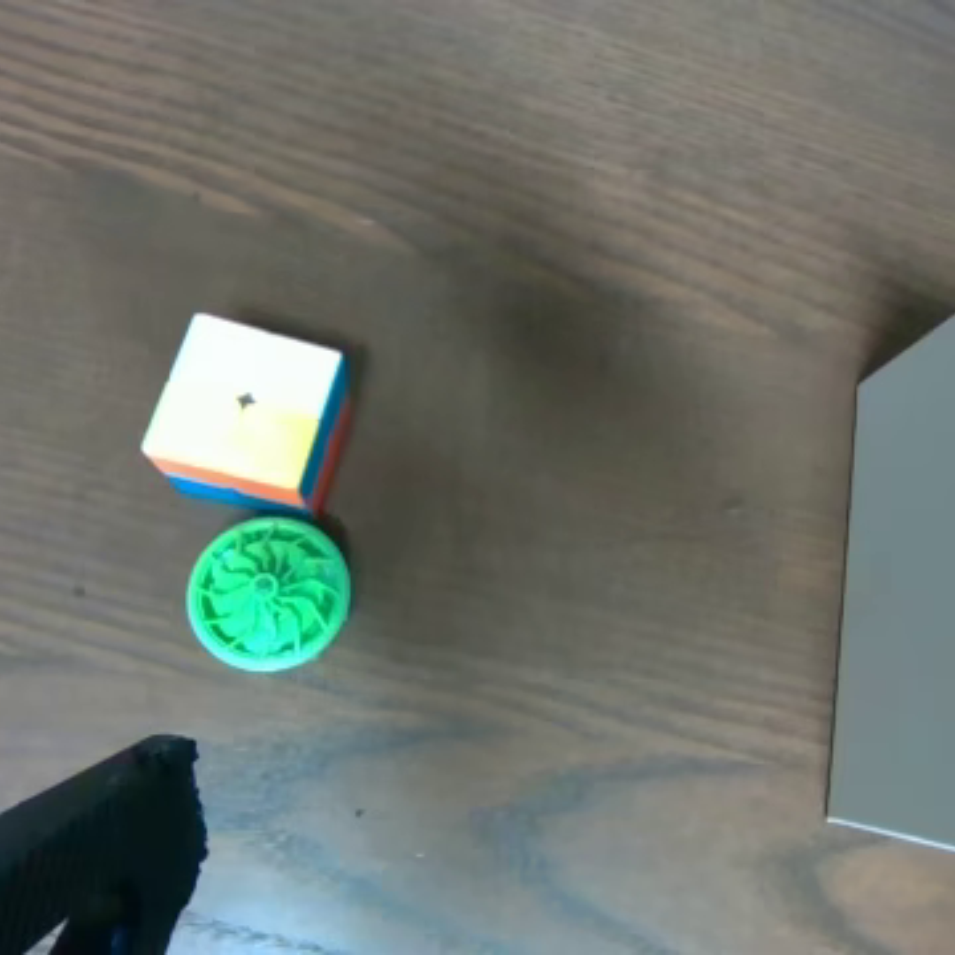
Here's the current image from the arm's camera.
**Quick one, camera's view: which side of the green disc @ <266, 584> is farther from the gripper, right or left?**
left

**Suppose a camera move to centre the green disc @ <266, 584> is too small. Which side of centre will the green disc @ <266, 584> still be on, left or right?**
left

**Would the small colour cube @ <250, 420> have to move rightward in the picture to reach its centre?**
yes

